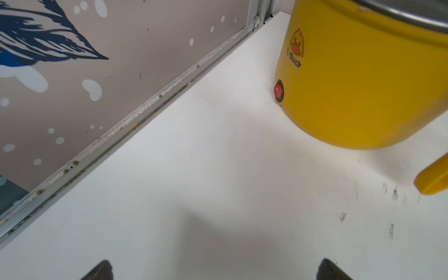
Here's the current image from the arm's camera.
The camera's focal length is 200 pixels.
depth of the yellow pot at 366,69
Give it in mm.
~148 mm
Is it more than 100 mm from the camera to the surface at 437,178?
yes
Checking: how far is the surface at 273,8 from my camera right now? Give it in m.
~0.407 m
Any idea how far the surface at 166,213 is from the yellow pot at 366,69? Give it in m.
~0.180 m
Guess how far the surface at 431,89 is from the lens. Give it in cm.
~14.3 cm
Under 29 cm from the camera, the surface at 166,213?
yes
